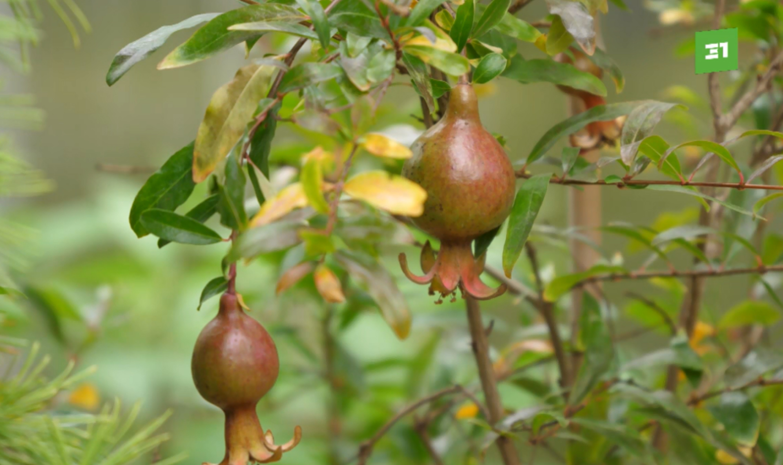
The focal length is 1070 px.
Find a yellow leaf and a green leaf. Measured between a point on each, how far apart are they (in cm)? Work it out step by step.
Yellow leaf: at (228, 117), depth ≈ 41.9 cm
Green leaf: at (226, 38), depth ≈ 42.7 cm
Offset across the image ≈ 3.3 cm
Depth offset = 42.7 - 41.9 = 0.8 cm
Distance = √(offset across the image² + depth offset²) = √(3.3² + 0.8²) = 3.4 cm
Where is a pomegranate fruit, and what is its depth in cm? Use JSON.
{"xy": [459, 196], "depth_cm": 41.1}
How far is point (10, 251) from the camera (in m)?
0.56
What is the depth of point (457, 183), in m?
0.41
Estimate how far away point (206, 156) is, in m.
0.41
